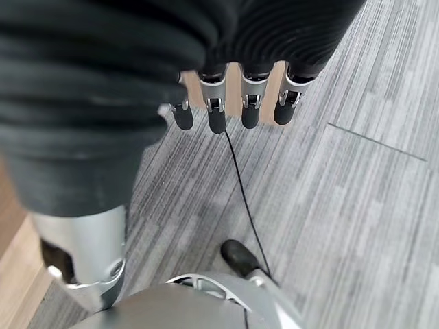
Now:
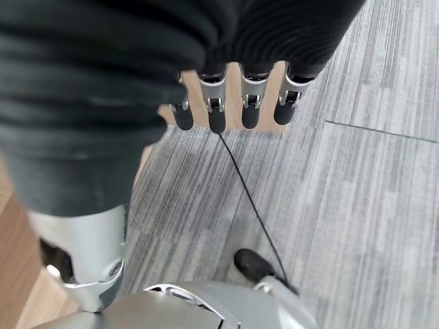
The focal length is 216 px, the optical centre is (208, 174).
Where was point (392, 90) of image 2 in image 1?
[394, 103]
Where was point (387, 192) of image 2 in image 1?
[374, 202]
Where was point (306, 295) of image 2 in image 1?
[287, 289]
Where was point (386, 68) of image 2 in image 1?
[392, 79]
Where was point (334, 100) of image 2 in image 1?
[339, 103]
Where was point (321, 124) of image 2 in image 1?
[323, 125]
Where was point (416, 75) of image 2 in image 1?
[418, 91]
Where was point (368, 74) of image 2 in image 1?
[374, 82]
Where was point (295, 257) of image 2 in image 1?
[280, 253]
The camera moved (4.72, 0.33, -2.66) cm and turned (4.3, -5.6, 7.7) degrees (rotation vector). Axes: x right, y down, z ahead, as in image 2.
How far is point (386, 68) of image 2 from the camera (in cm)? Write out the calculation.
Match in image 1: (392, 79)
Lens distortion: small
With the camera's turn undone = (392, 79) rotated by (-4.3, 5.6, -7.7) degrees = (409, 64)
Shift in x = 409 - 386 = 23 px
Pixels from centre = 409 - 208 = 201 px
Depth = (focal length * move right - pixels from centre * move ahead) / shift = (216 * 4.72 - 201 * (-2.66)) / 23 = (1019.52 - (-534.66)) / 23 = 1554.18 / 23 = 67.6 cm
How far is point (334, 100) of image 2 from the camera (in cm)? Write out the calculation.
Match in image 1: (339, 103)
Lens distortion: small
With the camera's turn undone = (339, 103) rotated by (-4.3, 5.6, -7.7) degrees = (355, 98)
Shift in x = 355 - 334 = 21 px
Pixels from centre = 355 - 208 = 147 px
Depth = (focal length * move right - pixels from centre * move ahead) / shift = (216 * 4.72 - 147 * (-2.66)) / 21 = (1019.52 - (-391.02)) / 21 = 1410.54 / 21 = 67.2 cm
